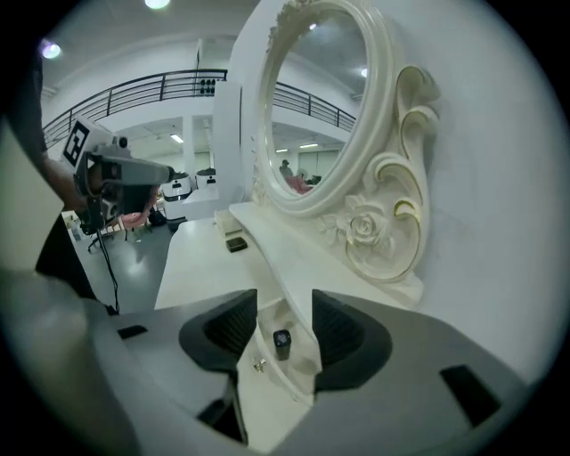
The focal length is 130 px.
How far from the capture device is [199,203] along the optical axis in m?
1.184

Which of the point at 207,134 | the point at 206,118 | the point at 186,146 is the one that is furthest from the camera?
the point at 207,134

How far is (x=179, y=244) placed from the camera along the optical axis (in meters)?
0.461

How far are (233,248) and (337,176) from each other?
0.387 metres

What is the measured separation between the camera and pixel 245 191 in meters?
0.870

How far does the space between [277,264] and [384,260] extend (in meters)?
0.191

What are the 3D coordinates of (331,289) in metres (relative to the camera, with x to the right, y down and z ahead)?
(0.078, 0.106, 0.203)

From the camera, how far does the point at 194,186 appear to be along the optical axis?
2.375m

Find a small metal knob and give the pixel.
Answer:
(260, 363)

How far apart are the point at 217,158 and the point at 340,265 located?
4.349 ft

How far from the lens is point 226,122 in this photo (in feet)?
3.289

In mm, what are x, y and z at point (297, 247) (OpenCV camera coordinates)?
(30, 52, 326)

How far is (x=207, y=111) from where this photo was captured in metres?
2.252

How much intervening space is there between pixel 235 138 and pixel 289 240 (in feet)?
4.033

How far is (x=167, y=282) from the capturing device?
28.3 centimetres

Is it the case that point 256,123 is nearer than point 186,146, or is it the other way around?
point 256,123

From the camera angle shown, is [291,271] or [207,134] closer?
[291,271]

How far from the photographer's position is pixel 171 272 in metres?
0.318

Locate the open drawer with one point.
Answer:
(276, 378)
